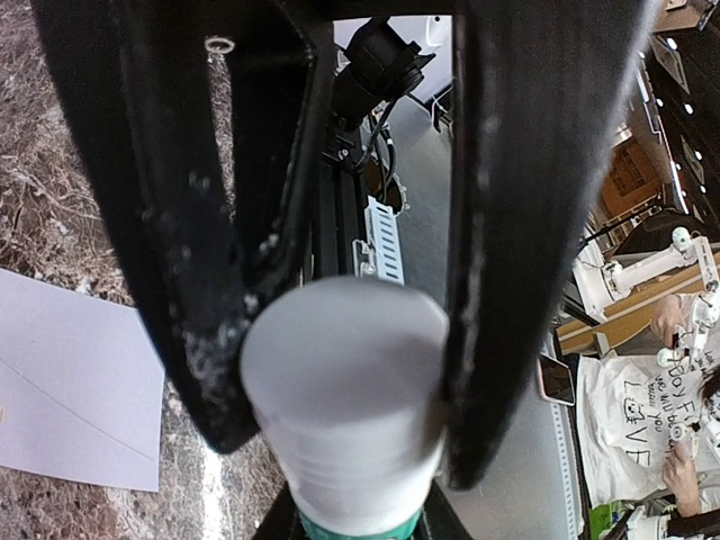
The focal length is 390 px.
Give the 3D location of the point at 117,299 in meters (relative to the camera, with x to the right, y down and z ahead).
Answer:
(-0.147, 0.018, 0.213)

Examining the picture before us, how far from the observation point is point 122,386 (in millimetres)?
192

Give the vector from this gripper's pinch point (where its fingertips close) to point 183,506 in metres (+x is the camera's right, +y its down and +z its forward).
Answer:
(-0.101, 0.084, 0.092)

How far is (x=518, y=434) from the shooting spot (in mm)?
440

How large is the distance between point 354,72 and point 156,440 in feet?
1.35

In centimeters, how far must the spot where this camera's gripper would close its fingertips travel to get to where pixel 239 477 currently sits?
16.3

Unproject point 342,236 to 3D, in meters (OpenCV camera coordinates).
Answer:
(-0.008, -0.034, 0.380)

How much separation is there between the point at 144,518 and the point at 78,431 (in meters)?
0.06

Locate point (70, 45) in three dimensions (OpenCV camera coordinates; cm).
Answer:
(-2.7, -2.2, 2.6)

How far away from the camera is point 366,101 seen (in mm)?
425

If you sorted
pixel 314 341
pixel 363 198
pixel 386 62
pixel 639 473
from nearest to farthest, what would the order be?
pixel 314 341, pixel 386 62, pixel 363 198, pixel 639 473

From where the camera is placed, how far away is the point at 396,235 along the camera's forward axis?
43.9cm

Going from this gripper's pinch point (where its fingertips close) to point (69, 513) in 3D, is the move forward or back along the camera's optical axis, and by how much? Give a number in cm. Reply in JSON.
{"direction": "forward", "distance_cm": 4.7}

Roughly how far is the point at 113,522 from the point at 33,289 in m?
0.14

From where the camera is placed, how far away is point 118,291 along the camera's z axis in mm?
216

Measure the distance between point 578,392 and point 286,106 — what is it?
0.89m

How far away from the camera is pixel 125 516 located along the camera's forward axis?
0.524 ft

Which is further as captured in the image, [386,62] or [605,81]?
[386,62]

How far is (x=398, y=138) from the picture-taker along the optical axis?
55.7 centimetres

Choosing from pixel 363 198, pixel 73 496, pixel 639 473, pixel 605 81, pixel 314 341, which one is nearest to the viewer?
pixel 605 81

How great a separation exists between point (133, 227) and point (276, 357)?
0.02m

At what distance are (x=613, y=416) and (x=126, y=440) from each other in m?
0.90

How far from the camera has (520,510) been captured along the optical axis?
381 millimetres

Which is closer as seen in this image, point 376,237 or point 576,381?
point 376,237

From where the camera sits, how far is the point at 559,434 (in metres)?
0.52

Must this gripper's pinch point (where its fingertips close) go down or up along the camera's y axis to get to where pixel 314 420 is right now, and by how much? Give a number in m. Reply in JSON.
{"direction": "up", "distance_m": 0.039}

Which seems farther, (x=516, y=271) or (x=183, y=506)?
(x=183, y=506)
